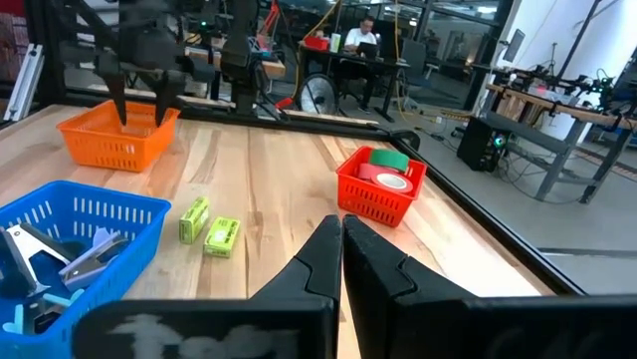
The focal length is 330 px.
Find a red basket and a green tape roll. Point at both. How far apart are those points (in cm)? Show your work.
Red basket: at (370, 200), depth ≈ 45.8 cm
Green tape roll: at (390, 159), depth ≈ 52.6 cm
Gap across the image ≈ 7.7 cm
Depth gap = 52.6 − 45.8 = 6.8 cm
Total distance = √(gap across the image² + depth gap²) = √(7.7² + 6.8²) = 10.3 cm
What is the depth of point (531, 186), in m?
3.031
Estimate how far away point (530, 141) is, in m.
2.969
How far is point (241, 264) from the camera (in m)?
0.337
